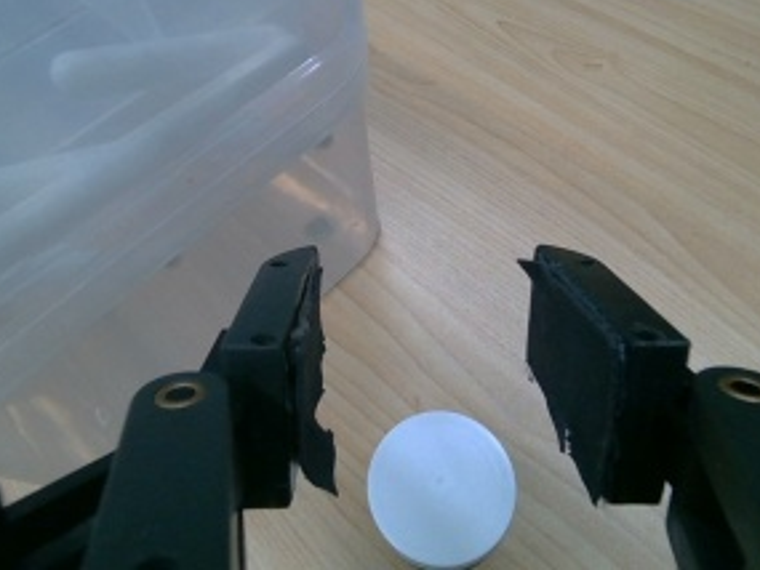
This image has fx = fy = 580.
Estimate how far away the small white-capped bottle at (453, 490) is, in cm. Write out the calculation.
Actual size ~ 3.9 cm
Opposite edges: (369, 490), (516, 490)
Apparent size = 516 - 369 = 147 px
Distance from the camera = focal length * actual size / apparent size = 580 * 3.9 / 147 = 15.4 cm
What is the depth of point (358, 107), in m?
0.18
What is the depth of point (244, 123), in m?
0.15
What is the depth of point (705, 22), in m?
0.32
